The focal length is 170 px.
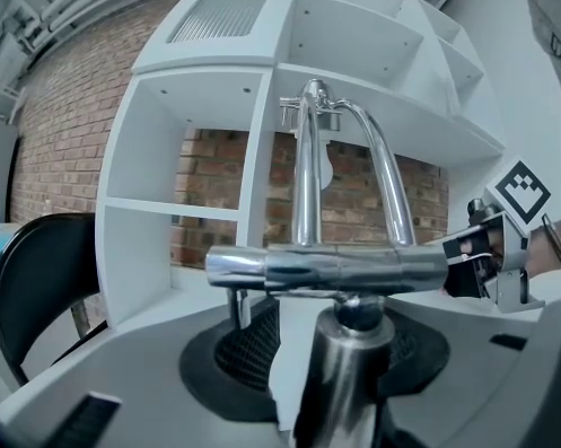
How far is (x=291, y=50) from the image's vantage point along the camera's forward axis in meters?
0.403

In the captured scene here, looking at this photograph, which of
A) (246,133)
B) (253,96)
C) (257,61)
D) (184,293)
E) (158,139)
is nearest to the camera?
(257,61)

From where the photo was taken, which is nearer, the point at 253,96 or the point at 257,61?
the point at 257,61

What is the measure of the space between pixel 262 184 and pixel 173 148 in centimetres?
29.3

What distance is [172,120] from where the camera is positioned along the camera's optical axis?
1.182 ft

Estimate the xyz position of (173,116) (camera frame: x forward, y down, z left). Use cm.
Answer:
(35.9, -26.1, 28.3)

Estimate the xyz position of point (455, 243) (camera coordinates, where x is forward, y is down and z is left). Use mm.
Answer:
(124, 25, -181)

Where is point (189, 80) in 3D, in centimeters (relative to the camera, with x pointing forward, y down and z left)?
(24.1, -25.6, 18.1)

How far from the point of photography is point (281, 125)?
42.1cm

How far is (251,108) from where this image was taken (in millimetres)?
329

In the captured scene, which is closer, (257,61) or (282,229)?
(257,61)

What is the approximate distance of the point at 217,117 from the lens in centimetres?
37.7

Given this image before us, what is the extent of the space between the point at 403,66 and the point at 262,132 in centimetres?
56.9

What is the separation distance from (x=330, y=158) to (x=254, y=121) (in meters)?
0.371

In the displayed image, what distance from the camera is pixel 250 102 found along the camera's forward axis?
0.304 meters

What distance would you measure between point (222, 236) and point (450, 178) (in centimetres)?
86.9

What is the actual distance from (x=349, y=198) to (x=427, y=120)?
12.99 inches

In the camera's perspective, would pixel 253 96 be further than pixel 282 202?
No

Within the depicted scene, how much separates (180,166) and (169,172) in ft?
0.466

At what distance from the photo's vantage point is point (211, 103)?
0.315 m

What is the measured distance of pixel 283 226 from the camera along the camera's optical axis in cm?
53.8

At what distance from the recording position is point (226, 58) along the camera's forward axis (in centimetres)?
20.8

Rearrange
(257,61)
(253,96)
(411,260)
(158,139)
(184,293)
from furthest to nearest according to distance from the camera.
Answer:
(184,293)
(158,139)
(253,96)
(257,61)
(411,260)
